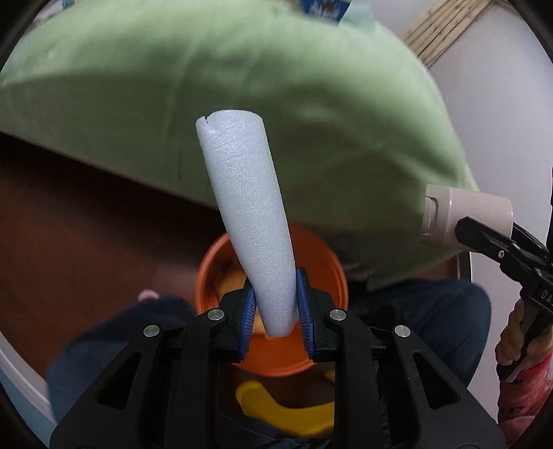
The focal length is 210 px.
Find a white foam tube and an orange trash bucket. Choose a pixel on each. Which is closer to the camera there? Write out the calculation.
White foam tube: pixel (233, 137), depth ≈ 10.2 cm
Orange trash bucket: pixel (329, 276), depth ≈ 36.6 cm
Comparison: 10.2 < 36.6
Answer: white foam tube
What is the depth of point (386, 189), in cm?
23.5
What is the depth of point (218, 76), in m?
0.151
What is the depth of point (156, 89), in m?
0.158
